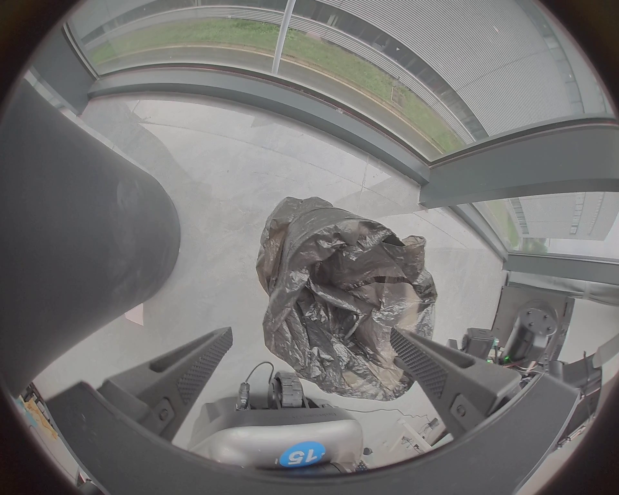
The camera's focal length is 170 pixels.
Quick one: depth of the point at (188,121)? approximately 329 mm
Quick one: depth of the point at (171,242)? approximately 294 mm
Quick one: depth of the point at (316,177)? approximately 446 mm
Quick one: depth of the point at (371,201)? approximately 503 mm
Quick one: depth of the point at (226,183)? approximately 378 mm
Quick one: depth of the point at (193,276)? approximately 363 mm
